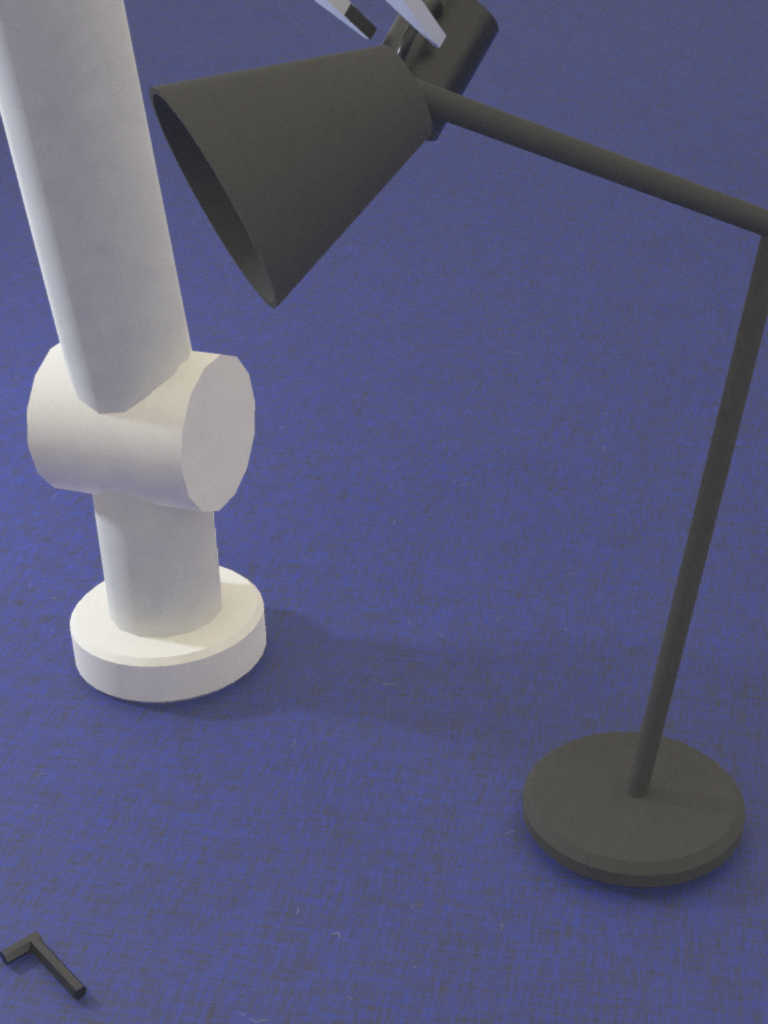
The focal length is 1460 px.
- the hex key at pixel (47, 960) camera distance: 737 millimeters.
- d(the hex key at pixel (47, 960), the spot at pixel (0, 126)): 1874 millimeters.
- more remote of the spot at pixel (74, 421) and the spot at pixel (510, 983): The spot at pixel (74, 421).
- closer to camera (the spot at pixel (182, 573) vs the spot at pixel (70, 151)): The spot at pixel (70, 151).
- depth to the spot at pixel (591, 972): 727 millimeters.
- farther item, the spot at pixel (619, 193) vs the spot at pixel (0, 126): The spot at pixel (0, 126).
